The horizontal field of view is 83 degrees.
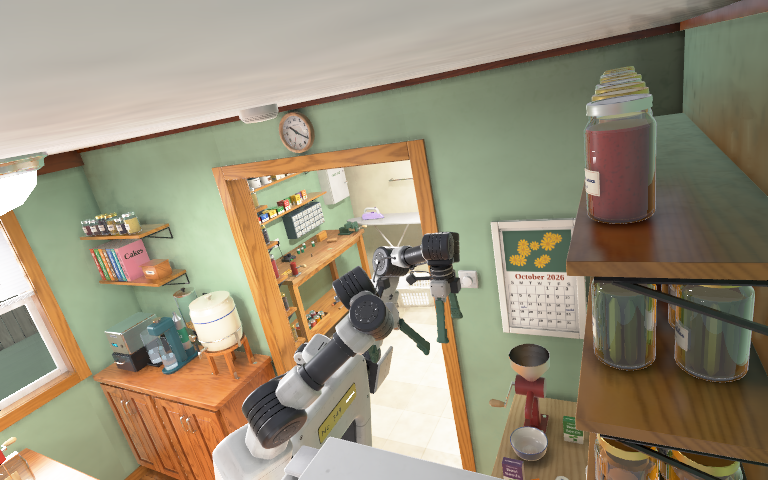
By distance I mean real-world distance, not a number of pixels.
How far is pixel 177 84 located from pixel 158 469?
3589mm

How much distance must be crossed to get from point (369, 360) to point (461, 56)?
112.5 centimetres

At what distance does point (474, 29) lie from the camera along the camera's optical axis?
0.280 m

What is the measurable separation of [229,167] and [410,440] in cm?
220.8

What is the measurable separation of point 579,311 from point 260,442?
136.0cm

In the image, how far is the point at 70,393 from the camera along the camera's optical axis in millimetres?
2832

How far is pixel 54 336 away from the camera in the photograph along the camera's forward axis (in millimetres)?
2781

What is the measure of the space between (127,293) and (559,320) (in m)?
2.946

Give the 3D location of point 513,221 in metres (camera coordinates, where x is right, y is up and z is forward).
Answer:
(0.513, 0.073, 1.715)

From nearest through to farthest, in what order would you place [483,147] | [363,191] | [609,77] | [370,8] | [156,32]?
1. [156,32]
2. [370,8]
3. [609,77]
4. [483,147]
5. [363,191]

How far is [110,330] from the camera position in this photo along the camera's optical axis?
9.338 feet

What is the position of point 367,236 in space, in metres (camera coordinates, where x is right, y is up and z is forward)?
(-0.226, 0.048, 5.931)

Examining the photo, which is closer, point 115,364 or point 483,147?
point 483,147

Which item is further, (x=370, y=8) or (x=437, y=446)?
(x=437, y=446)

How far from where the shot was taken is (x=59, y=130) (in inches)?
17.90

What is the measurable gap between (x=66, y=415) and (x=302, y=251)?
2.358 m

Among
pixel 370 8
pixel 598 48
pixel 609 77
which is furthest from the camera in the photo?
pixel 598 48

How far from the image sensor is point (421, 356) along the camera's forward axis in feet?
13.096

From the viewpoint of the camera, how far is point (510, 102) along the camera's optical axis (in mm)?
1577

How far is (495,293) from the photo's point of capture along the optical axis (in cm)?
189.4

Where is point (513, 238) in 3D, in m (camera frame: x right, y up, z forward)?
(0.524, 0.006, 1.751)

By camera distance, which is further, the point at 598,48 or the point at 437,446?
the point at 437,446

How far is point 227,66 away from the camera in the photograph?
21.6 cm
